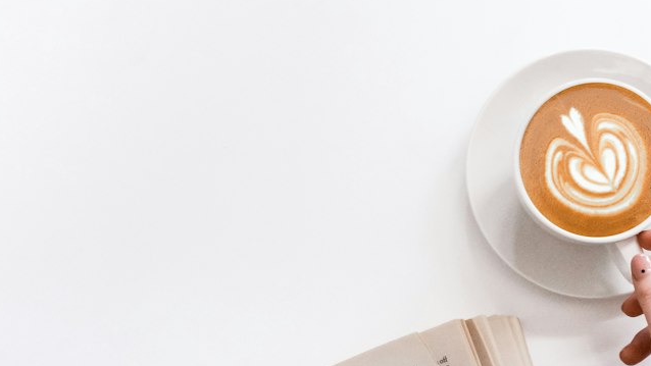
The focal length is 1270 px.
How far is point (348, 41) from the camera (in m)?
0.759
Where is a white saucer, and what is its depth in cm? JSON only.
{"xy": [501, 190], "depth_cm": 74.0}
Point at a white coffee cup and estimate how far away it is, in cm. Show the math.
Pixel: (621, 238)
Edge pixels: (578, 80), (626, 277)
Apparent span = sqrt((626 - 578)^2 + (277 - 80)^2) = 203 px
True span: about 11.4 cm
Distance = focal length * true span / apparent span = 1270 * 11.4 / 203 = 71.3 cm
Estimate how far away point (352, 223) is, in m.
0.754
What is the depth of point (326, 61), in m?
0.759
